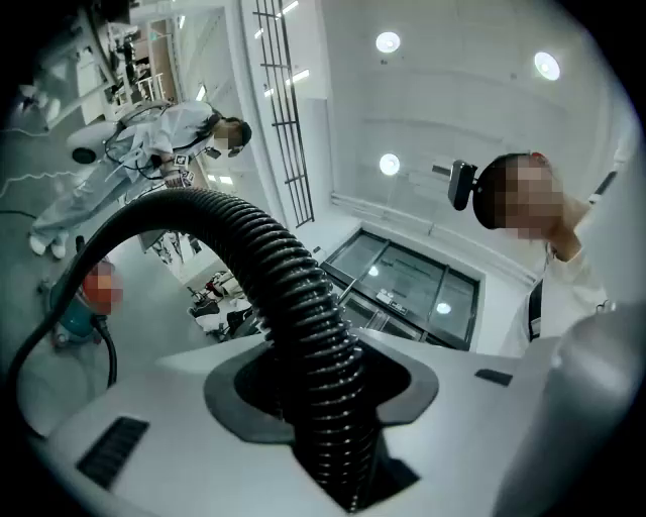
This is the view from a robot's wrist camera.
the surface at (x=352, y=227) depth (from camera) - 13.8ft
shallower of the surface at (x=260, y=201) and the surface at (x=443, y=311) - the surface at (x=443, y=311)
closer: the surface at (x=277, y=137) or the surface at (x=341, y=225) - the surface at (x=277, y=137)
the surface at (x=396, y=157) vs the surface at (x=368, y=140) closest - the surface at (x=396, y=157)
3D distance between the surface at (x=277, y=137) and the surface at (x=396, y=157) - 8.8ft
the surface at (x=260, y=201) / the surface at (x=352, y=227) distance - 8.2ft
